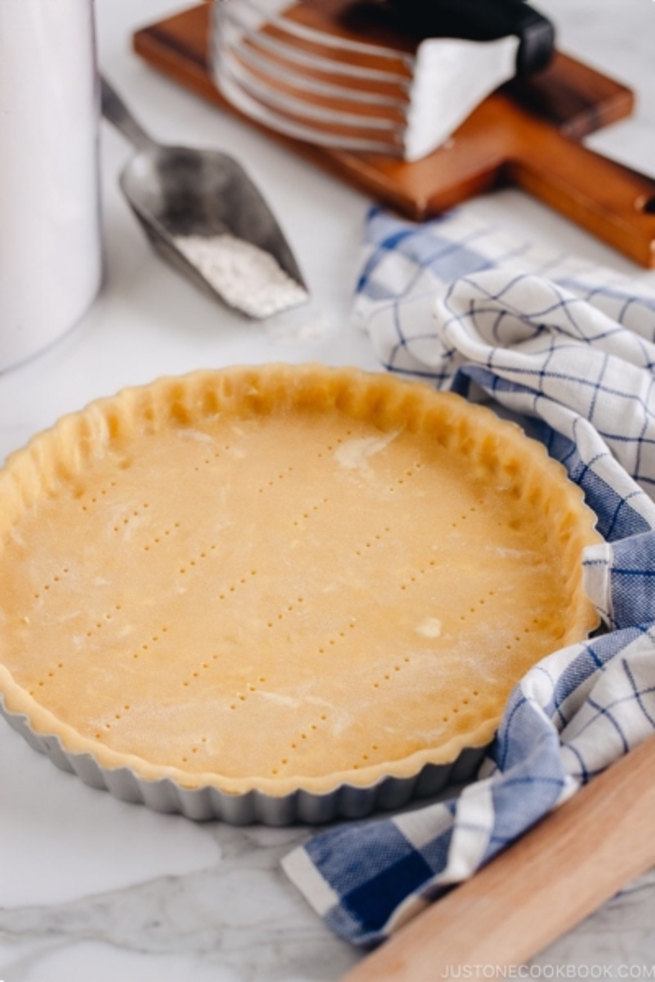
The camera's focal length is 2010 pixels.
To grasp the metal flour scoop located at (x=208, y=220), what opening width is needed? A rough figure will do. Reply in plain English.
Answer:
Around 0.06m across.
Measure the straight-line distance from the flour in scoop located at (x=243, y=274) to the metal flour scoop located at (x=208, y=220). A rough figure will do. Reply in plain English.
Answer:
Approximately 0.05m.
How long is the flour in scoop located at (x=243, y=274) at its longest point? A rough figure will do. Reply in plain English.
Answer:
0.07m or so.
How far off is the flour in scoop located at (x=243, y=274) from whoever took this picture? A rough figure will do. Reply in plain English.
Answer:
It's 1.03m away.
